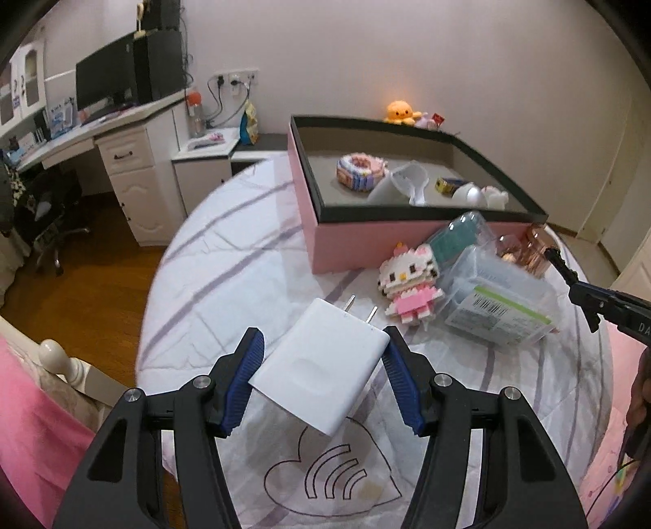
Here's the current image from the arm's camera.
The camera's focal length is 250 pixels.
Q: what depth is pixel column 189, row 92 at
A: 93.4 cm
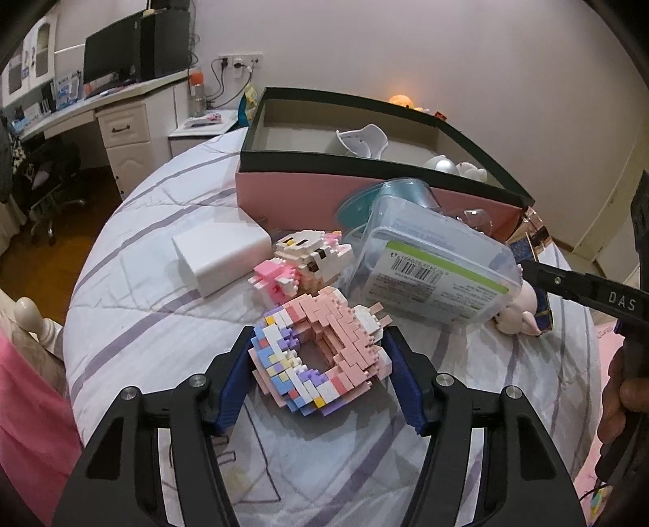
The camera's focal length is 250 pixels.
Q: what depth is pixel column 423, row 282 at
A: 11.5 cm
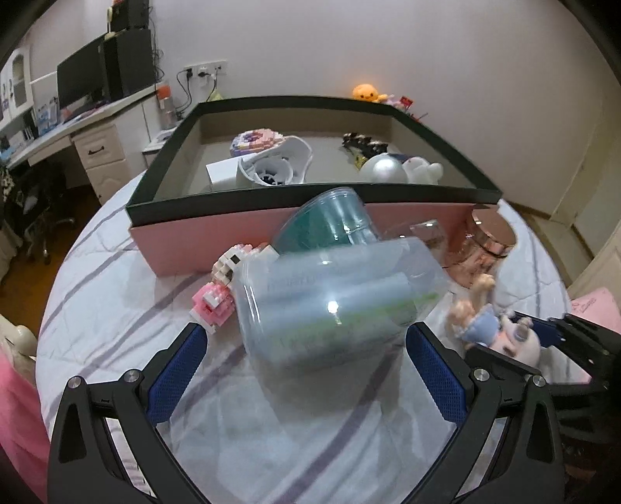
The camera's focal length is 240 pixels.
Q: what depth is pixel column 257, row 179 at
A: 14.4 cm
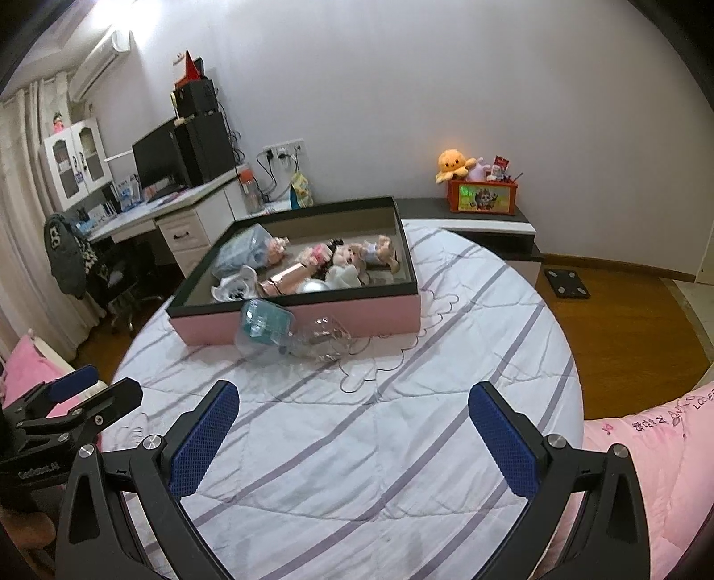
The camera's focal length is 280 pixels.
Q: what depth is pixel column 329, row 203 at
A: 41.5 cm
